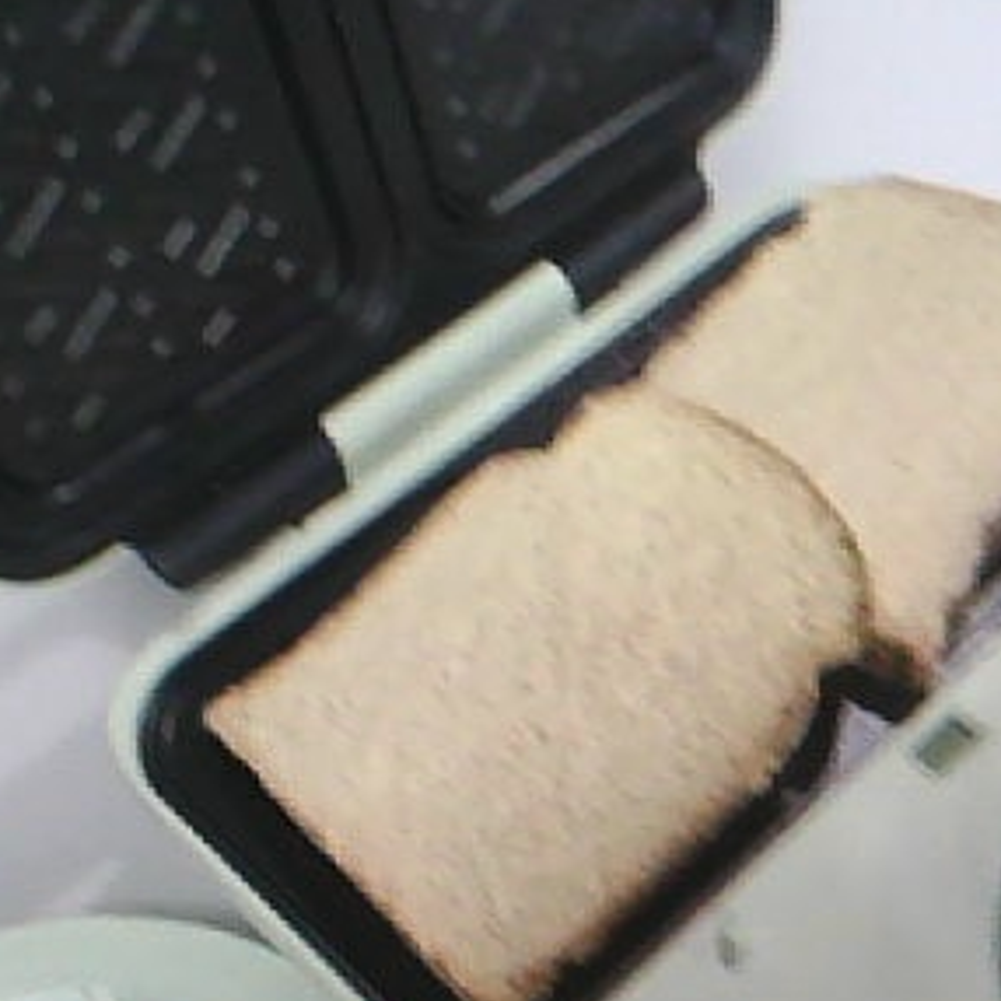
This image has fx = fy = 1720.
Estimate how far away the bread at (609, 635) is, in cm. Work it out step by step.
Physical size ~ 13.2 cm
Edges: (347, 877), (790, 469)
Apparent size = sqrt((790 - 347)**2 + (877 - 469)**2) = 602 px
Depth = focal length * physical size / apparent size = 1720 * 13.2 / 602 = 37.7 cm
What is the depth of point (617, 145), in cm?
44.4
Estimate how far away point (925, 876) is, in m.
0.37
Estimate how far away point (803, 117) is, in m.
0.58
